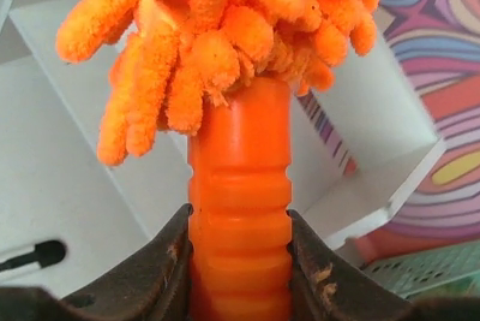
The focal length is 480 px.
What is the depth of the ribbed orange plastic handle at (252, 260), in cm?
10.9
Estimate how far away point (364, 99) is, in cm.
41.3
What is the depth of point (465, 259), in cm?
66.5
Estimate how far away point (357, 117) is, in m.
0.426
